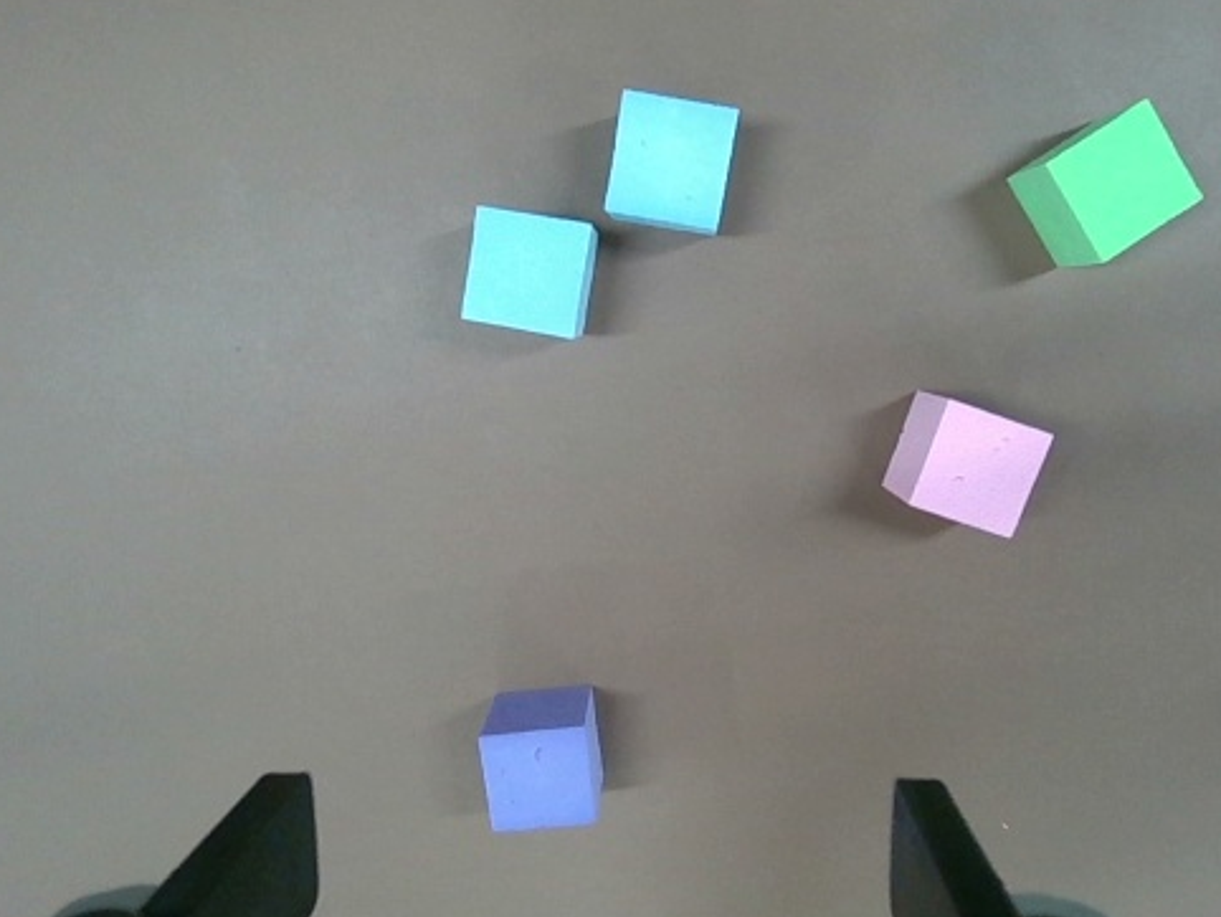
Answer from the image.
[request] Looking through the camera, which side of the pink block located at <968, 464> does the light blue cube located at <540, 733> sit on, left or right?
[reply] Left.
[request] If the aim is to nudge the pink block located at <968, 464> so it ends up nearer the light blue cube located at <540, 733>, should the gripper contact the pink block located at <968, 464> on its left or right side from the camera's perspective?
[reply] Right.
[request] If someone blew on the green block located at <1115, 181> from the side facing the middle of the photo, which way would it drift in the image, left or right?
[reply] Right.
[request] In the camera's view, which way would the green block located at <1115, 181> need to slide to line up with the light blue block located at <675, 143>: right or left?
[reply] Left.
